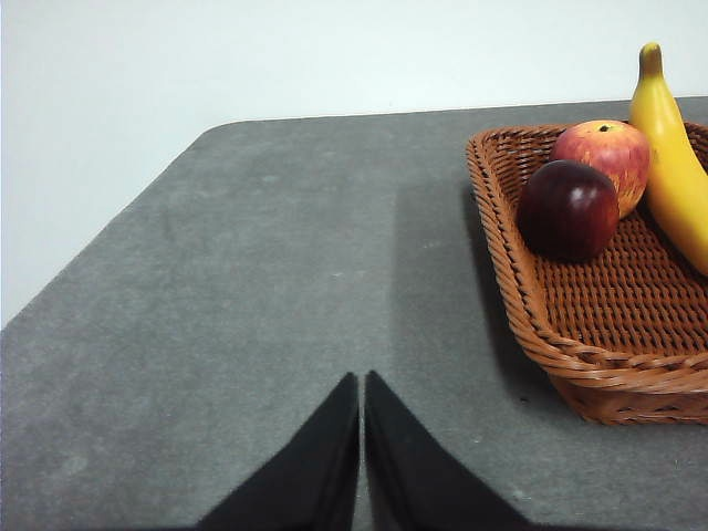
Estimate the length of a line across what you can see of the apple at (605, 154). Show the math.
Physical span ≈ 6.7 cm
Opposite edges: (572, 127), (645, 186)
Span in pixels = sqrt((645 - 572)^2 + (186 - 127)^2) = 94 px
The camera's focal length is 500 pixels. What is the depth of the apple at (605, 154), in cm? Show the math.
Depth = focal length * physical span / span in pixels = 500 * 6.7 / 94 = 35.6 cm
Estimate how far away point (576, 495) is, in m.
0.218
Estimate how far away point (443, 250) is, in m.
0.391
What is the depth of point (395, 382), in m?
0.280
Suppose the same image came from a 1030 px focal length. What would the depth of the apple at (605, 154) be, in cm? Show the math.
Depth = focal length * physical span / span in pixels = 1030 * 6.7 / 94 = 73.4 cm
